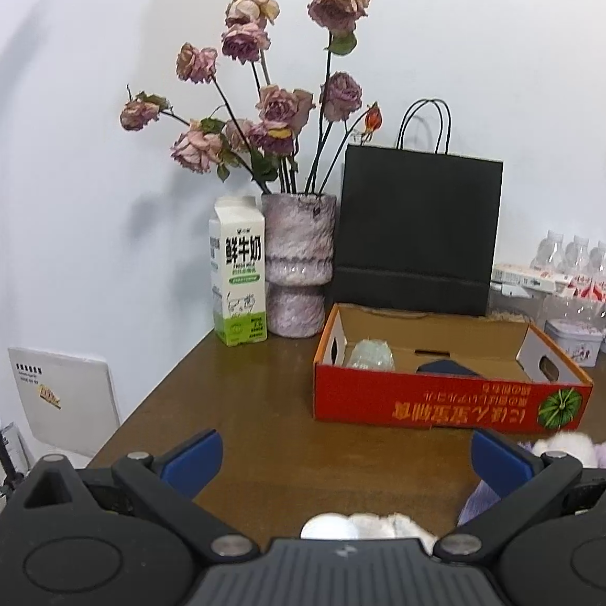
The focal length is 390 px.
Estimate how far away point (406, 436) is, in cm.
41.1
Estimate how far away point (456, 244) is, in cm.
59.0
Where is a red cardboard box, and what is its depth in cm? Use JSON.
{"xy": [533, 389], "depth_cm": 39.6}
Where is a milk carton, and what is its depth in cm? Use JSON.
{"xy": [237, 223], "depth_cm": 55.4}
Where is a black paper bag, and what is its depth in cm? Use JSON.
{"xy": [417, 223], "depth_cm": 58.9}
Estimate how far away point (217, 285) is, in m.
0.590
